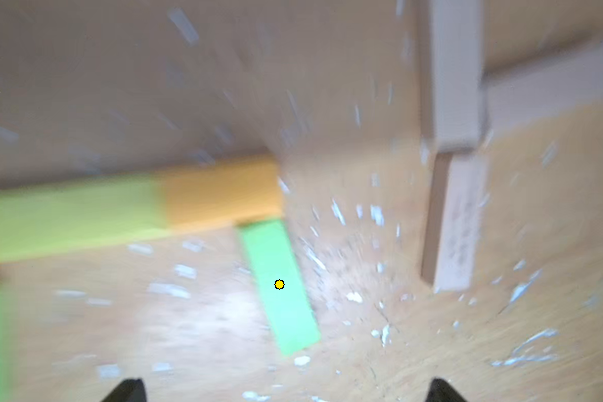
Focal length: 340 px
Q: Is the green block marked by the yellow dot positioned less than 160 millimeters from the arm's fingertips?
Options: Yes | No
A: Yes
